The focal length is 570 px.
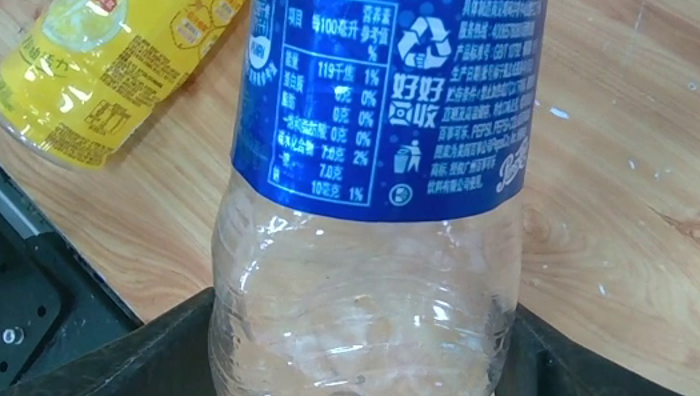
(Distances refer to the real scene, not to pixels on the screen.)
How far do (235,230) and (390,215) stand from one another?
0.03 metres

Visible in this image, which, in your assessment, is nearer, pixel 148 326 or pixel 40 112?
pixel 148 326

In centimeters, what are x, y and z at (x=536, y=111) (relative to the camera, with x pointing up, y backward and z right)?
(3.9, -25.5, 8.4)

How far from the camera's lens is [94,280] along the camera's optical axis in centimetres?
33.3

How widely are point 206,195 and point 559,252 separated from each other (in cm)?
18.2

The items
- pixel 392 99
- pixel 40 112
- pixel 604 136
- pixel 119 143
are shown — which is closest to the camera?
pixel 392 99

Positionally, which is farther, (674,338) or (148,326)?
(674,338)

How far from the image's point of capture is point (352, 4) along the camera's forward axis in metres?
0.08

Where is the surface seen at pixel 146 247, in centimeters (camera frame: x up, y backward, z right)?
(-2.7, -31.8, -11.1)

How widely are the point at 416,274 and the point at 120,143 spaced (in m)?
0.26

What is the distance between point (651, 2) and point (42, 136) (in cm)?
28.7

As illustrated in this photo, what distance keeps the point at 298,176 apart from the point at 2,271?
1.059 ft

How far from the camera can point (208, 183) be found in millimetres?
311

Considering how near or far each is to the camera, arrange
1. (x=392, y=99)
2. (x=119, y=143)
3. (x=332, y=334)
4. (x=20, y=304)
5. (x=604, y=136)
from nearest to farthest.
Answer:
1. (x=392, y=99)
2. (x=332, y=334)
3. (x=604, y=136)
4. (x=119, y=143)
5. (x=20, y=304)

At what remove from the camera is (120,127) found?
11.88 inches

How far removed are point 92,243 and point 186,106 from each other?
0.10 metres

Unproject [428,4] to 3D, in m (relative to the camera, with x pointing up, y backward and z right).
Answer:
(0.026, -0.077, 0.011)

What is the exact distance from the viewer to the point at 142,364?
0.09 meters

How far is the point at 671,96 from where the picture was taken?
236mm

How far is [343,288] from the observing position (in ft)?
0.33

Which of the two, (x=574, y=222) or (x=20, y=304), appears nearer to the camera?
(x=574, y=222)

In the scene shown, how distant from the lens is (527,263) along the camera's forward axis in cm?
24.5

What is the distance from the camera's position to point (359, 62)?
0.261 ft
